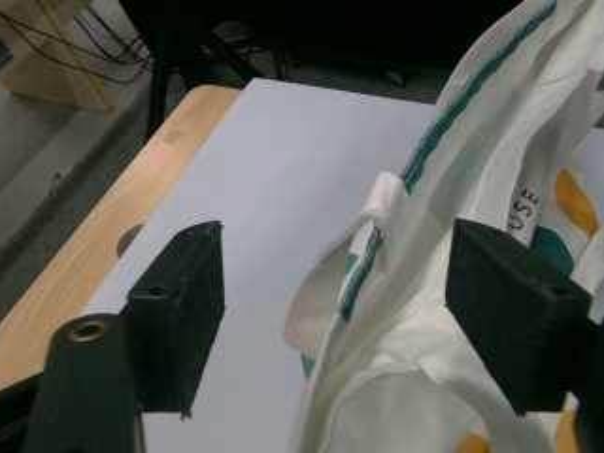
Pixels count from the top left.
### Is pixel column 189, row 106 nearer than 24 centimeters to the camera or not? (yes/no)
no

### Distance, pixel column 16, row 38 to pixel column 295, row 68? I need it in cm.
Between pixel column 16, row 38 and pixel column 295, row 68, the distance is 89.6 centimeters.

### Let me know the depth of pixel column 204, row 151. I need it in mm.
Seen from the camera, pixel column 204, row 151 lies at a depth of 459 millimeters.

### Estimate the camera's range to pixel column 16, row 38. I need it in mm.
In camera coordinates, pixel column 16, row 38 has a depth of 1192 millimeters.

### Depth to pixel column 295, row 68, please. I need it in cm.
The camera sees pixel column 295, row 68 at a depth of 153.6 centimeters.

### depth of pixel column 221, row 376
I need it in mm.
Along the camera's viewing axis, pixel column 221, row 376 is 318 millimeters out.

